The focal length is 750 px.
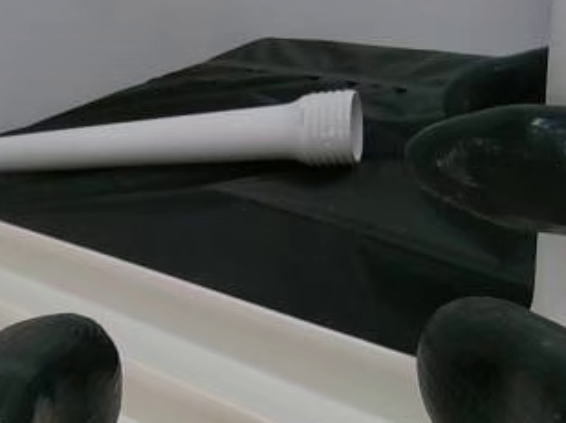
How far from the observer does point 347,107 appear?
1.501ft

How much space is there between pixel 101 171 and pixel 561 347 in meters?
0.487

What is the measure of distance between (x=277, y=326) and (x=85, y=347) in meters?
0.178

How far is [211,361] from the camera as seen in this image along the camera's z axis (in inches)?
11.07

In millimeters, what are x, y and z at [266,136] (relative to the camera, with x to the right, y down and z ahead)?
(-11, -46, 474)

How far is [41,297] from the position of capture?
1.130 ft

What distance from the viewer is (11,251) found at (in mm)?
381

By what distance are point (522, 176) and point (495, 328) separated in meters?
0.097

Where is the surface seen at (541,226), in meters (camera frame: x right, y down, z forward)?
(0.060, 0.004, 0.181)

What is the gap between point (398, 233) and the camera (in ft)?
1.303

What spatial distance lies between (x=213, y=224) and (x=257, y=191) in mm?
42

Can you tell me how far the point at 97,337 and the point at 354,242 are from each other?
1.024 feet

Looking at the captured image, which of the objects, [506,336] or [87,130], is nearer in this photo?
[506,336]

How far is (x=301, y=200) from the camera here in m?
0.458

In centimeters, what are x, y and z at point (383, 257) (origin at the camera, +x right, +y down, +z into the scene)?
(4.9, 2.4, 37.5)

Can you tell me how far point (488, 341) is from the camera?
3.44 inches

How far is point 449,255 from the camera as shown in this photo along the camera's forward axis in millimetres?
362

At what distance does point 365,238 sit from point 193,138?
148mm

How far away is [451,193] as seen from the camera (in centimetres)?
18.6

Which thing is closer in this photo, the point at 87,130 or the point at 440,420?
the point at 440,420
